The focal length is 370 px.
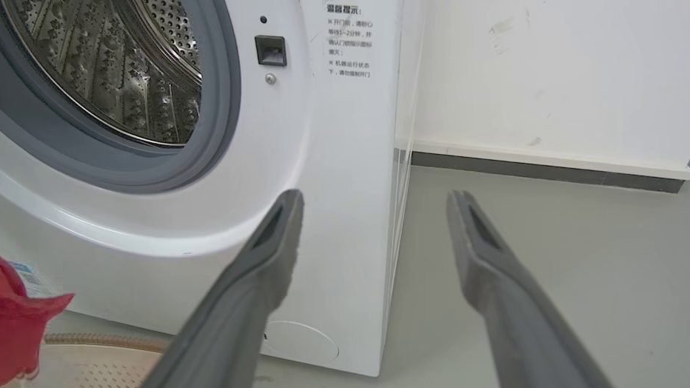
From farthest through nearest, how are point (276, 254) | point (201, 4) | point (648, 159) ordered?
point (648, 159), point (201, 4), point (276, 254)

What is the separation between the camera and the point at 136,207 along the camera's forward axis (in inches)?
17.38

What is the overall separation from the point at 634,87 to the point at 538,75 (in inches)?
7.99

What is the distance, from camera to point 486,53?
0.77 metres

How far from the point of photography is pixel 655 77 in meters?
0.70

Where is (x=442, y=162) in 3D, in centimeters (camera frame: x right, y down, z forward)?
(26.5, -8.7, 97.5)

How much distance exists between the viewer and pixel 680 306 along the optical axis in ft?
2.02

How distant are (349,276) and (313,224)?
0.08 metres

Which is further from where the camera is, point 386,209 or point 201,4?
point 386,209

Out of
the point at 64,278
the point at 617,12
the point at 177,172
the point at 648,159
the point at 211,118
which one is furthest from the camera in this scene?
the point at 648,159

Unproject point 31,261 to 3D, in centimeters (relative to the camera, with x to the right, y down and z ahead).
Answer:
(-45.6, 9.7, 54.8)

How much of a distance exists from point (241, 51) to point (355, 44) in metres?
0.10

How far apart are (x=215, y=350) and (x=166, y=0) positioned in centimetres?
80.4

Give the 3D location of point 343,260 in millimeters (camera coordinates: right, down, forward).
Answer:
(-2, 69, 385)

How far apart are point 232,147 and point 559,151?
821mm

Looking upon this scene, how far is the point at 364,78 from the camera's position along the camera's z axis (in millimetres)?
254

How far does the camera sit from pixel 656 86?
2.342ft

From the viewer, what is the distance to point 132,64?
68.6 cm

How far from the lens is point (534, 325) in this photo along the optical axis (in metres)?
0.07

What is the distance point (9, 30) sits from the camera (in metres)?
0.43

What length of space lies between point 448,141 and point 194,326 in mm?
927

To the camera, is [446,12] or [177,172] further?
[446,12]

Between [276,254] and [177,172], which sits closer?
[276,254]
